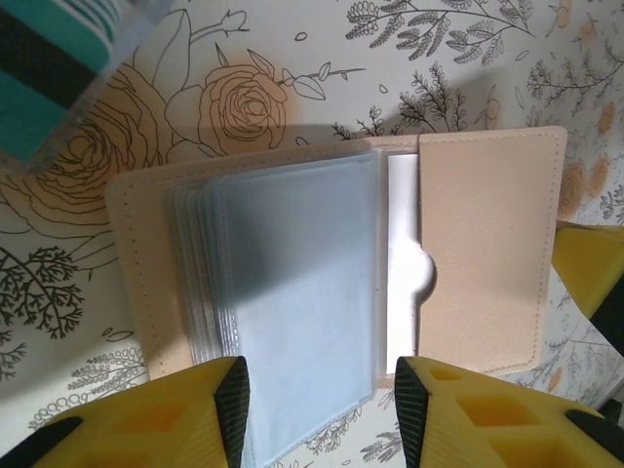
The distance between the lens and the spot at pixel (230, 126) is 4 inches.
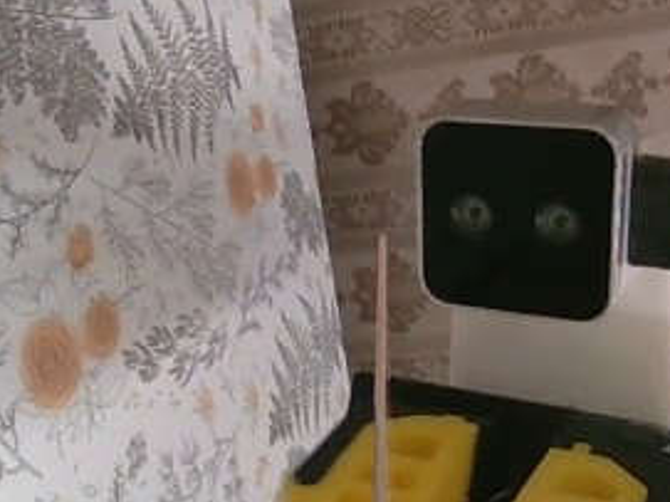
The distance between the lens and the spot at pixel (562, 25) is 28 inches.
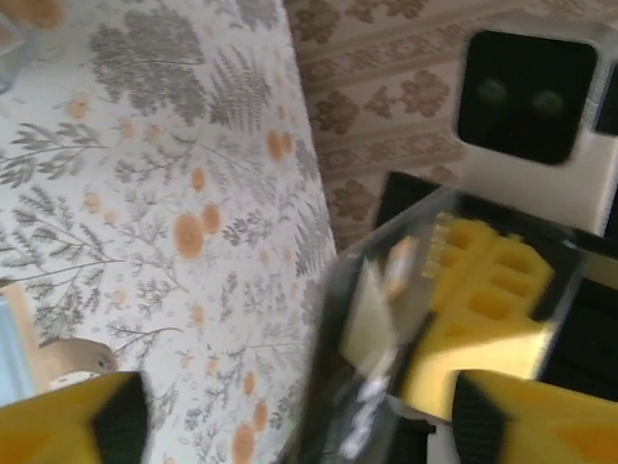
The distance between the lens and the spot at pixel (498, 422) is 3 inches.
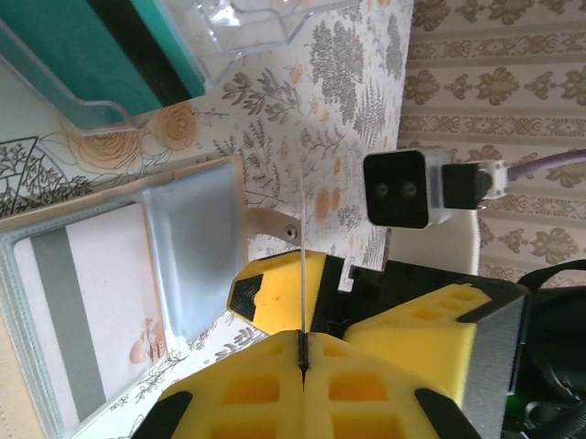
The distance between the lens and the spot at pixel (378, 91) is 20 inches.
